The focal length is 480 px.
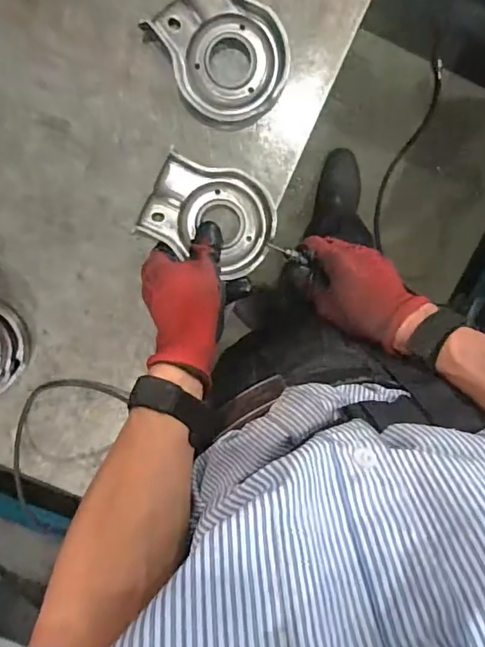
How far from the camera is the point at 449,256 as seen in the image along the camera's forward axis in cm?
120.9

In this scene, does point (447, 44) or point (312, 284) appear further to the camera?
point (447, 44)

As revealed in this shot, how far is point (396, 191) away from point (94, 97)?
0.928 meters

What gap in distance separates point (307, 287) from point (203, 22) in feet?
0.860

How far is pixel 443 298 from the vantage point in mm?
1250

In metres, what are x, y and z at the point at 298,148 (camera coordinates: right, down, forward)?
(0.055, -0.171, 0.452)

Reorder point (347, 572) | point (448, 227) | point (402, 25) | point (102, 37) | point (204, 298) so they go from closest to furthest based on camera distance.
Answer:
point (347, 572)
point (204, 298)
point (102, 37)
point (402, 25)
point (448, 227)

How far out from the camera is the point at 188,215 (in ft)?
1.499

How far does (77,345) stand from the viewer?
0.506 meters

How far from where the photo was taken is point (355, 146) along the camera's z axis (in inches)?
45.17

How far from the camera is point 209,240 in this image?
439mm

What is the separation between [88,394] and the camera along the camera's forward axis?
1.723ft

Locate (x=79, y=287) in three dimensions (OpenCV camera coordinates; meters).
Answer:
(-0.166, -0.038, 0.493)

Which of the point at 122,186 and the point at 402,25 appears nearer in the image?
the point at 122,186

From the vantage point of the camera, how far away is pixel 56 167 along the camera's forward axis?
0.475 metres

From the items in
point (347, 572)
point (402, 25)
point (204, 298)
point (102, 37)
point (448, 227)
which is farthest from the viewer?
point (448, 227)

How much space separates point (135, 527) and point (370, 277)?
0.271 meters

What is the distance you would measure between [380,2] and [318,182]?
1.339 feet

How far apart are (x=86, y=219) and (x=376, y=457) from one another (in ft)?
1.241

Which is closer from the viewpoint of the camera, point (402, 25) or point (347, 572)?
point (347, 572)

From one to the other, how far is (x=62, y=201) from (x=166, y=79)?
0.522 ft

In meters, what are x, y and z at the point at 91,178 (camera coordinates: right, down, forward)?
(-0.150, -0.146, 0.475)

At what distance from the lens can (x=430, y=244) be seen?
1.219 m
